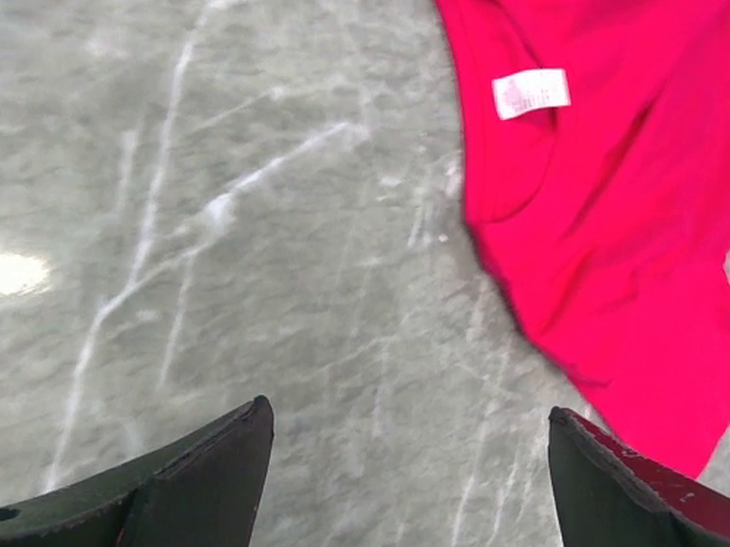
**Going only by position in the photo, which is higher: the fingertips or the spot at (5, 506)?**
The fingertips

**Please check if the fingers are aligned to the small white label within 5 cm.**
No

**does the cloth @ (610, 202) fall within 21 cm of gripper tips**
No

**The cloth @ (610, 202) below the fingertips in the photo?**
No

